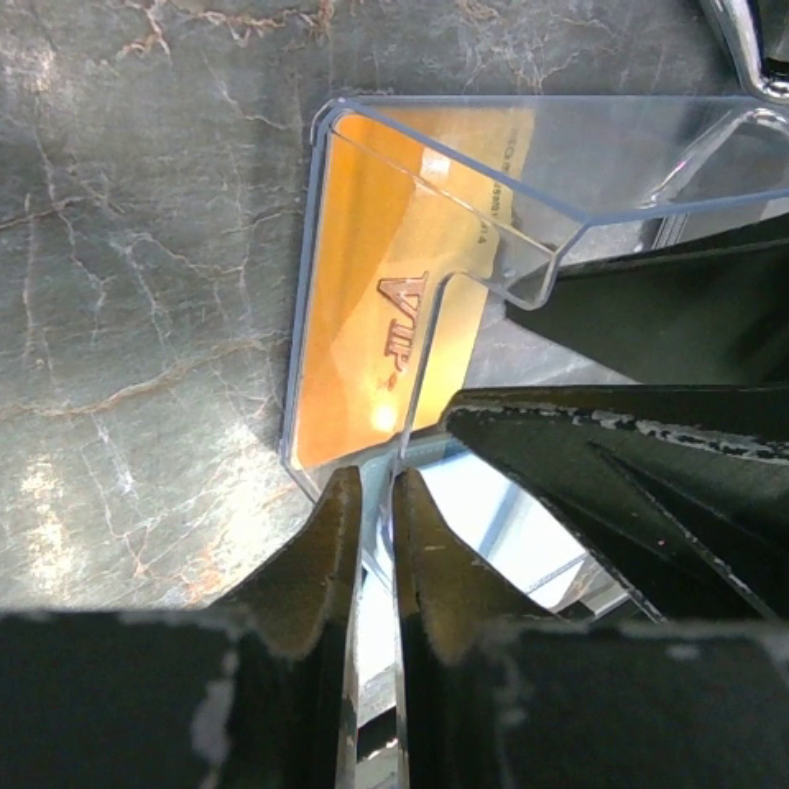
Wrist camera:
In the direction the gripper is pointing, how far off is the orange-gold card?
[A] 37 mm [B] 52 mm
[B]
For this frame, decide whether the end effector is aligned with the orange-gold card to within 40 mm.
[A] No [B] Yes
[B]
